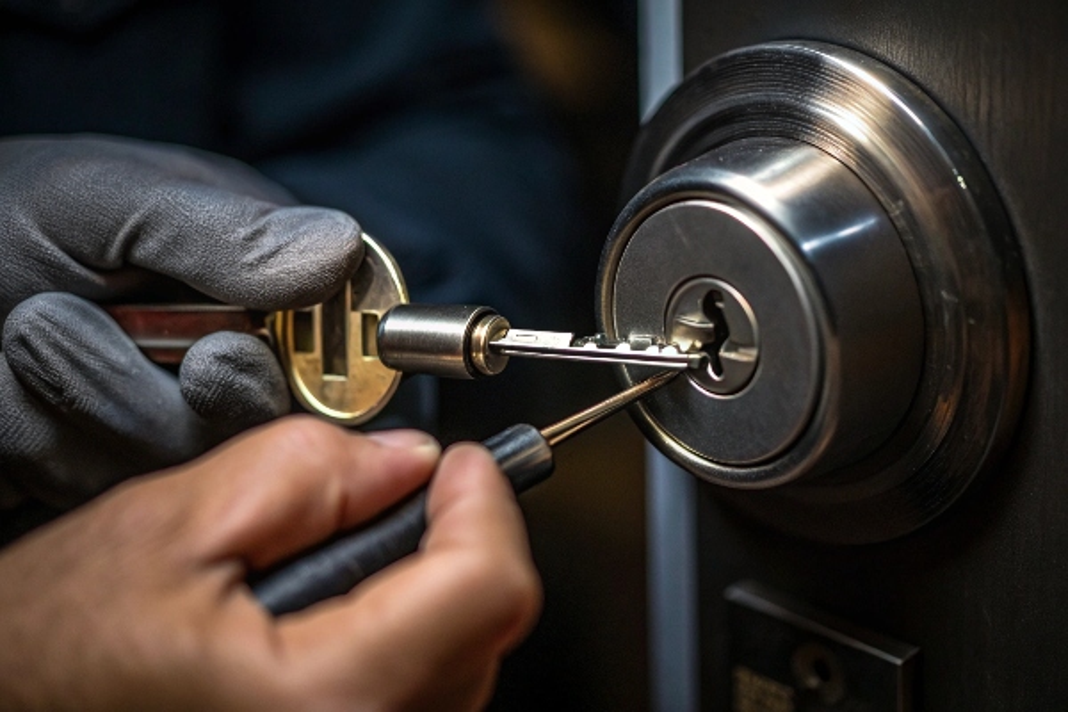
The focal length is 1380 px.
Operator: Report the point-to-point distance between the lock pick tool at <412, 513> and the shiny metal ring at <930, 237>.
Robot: 3.2 inches
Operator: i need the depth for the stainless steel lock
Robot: 7.0 inches
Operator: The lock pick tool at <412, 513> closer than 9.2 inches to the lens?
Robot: Yes
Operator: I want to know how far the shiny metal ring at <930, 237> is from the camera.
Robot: 7.5 inches
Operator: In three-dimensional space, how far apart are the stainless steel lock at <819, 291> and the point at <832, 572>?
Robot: 2.5 inches
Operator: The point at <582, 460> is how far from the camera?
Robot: 10.8 inches
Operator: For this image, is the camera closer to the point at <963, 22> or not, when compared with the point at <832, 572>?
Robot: Yes
